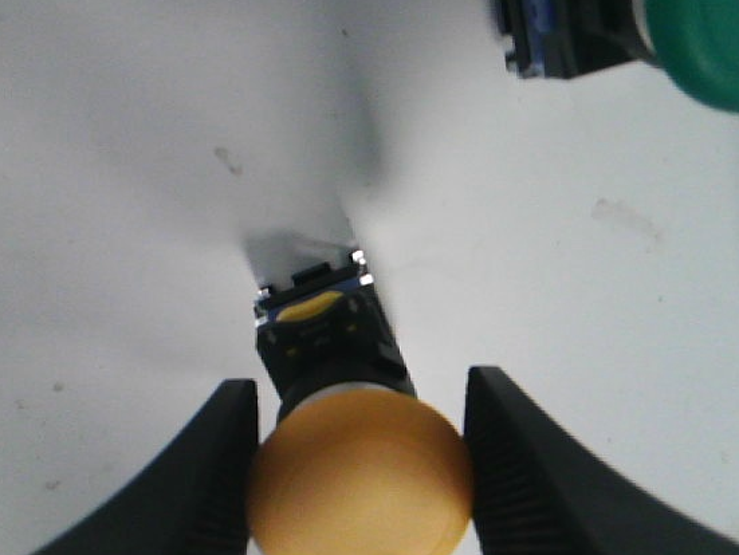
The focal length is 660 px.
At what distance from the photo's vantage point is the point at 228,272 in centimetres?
17.3

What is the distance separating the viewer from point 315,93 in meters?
0.16

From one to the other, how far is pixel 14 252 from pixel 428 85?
0.11 meters

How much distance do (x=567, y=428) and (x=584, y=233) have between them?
6.3cm

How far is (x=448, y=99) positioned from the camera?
6.56 inches

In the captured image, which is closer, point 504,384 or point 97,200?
point 504,384

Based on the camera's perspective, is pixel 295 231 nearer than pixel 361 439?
No

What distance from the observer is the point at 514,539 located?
0.09 m

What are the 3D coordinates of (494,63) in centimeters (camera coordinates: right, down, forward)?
(3.2, -5.5, 16.5)

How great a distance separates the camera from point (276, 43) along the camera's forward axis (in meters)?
0.16

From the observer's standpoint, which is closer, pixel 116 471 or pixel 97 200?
pixel 97 200

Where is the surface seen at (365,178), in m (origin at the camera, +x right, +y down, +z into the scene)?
(-0.001, -0.026, 0.170)

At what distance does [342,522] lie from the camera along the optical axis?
9.9cm

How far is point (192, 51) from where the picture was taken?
15.5 cm

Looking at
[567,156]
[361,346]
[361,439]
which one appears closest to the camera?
[361,439]

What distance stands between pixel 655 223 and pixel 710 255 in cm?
2.1

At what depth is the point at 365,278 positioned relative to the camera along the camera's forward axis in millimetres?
177

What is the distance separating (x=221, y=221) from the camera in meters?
0.17

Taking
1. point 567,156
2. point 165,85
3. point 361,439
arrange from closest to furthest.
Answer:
point 361,439 < point 165,85 < point 567,156

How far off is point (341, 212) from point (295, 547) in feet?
0.30

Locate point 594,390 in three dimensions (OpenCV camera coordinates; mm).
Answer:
(69, 34, 203)

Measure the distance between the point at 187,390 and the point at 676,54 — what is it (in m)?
0.14
